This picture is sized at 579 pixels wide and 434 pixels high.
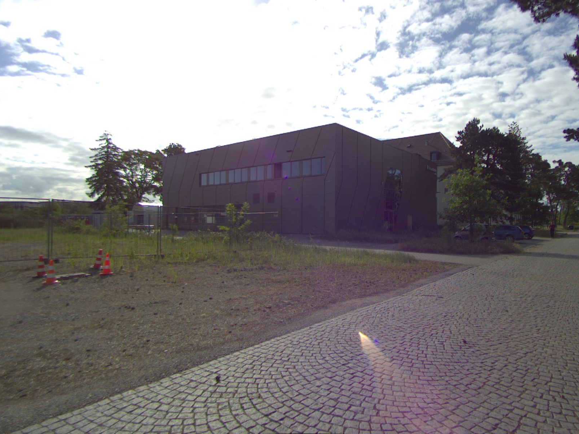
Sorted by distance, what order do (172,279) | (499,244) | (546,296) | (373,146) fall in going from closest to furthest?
1. (546,296)
2. (172,279)
3. (499,244)
4. (373,146)

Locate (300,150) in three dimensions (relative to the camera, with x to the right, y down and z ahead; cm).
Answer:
(116, -623, 3505)

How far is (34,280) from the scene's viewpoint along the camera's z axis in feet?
26.6

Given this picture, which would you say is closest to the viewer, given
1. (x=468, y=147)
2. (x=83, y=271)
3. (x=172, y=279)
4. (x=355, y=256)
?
(x=172, y=279)

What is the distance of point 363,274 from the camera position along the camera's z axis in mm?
9618

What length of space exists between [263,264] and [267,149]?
28353 mm

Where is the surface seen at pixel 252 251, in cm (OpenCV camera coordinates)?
(-148, 136, 1445)

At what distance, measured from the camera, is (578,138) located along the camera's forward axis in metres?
31.7

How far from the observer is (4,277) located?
28.2 ft

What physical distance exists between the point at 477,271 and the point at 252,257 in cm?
690

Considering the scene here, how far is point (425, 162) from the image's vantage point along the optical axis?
49.7 meters

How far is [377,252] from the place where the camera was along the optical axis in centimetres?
1494

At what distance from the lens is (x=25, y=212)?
208 feet

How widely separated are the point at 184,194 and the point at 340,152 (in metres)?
24.4

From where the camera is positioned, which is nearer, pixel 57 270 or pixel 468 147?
pixel 57 270

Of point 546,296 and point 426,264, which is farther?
point 426,264

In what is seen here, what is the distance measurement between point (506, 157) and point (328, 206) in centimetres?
3786

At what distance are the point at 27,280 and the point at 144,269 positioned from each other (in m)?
2.45

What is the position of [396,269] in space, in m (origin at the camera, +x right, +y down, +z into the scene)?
(3.37, 1.59, 11.07)

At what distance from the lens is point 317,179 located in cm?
3367

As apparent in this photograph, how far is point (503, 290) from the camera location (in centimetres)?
714

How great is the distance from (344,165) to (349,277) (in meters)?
25.6

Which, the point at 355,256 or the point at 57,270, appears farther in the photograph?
the point at 355,256
